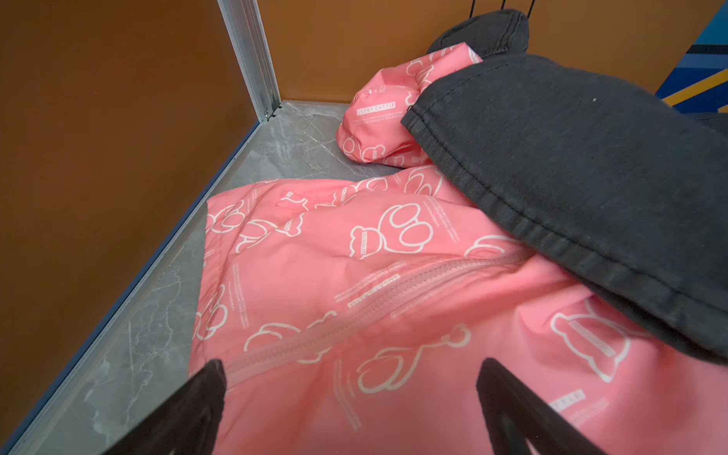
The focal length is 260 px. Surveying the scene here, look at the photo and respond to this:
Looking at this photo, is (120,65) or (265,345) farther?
(120,65)

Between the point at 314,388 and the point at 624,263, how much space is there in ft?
0.549

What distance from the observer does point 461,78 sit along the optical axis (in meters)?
0.217

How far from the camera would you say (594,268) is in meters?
0.127

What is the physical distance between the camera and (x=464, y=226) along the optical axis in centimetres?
18.6

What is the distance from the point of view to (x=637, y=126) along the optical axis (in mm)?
160

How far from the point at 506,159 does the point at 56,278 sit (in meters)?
0.394

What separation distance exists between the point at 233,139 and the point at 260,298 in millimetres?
344

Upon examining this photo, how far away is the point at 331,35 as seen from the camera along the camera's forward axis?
0.412 metres

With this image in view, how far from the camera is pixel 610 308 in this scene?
132mm

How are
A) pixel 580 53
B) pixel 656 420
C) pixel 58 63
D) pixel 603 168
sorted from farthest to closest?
pixel 580 53, pixel 58 63, pixel 603 168, pixel 656 420

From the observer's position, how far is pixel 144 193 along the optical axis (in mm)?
299

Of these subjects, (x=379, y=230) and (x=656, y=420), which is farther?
(x=379, y=230)

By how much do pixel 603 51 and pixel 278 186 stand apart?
1.529 feet

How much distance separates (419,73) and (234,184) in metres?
0.252

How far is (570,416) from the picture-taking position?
4.49 inches

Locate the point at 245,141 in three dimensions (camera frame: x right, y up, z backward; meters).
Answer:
(-0.215, 0.145, -0.461)

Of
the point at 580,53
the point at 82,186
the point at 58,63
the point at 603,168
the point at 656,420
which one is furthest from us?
the point at 580,53

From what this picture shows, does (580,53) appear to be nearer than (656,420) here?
No

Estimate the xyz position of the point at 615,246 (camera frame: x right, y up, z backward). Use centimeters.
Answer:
(12.0, -0.8, -12.9)

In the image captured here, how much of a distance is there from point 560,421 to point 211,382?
10.0cm

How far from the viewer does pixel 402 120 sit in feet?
0.764

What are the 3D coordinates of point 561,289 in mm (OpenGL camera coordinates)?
(100, -29, -137)
